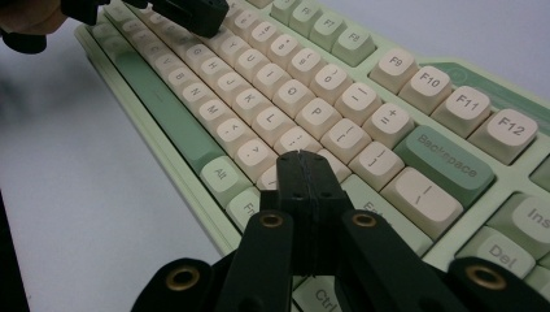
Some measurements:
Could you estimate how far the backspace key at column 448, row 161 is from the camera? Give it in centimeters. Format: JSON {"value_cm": 11.4}
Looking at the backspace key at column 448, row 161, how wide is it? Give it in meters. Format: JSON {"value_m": 0.018}
